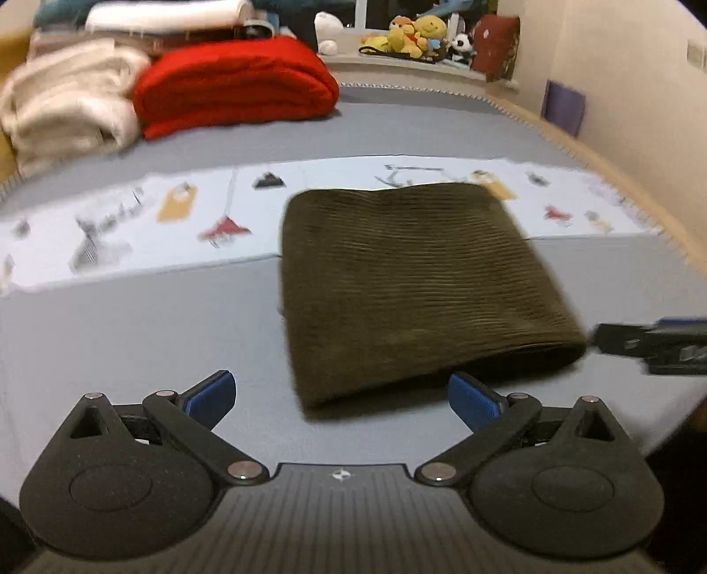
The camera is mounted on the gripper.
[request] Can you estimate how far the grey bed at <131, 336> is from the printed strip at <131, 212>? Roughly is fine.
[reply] 31 cm
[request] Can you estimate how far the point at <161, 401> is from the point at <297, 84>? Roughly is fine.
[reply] 88 cm
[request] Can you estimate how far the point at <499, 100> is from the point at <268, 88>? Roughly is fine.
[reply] 109 cm
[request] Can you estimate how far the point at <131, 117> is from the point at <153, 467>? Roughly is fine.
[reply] 100 cm
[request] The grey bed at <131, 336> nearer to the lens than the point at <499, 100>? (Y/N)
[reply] Y
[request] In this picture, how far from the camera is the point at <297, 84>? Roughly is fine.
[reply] 74 cm
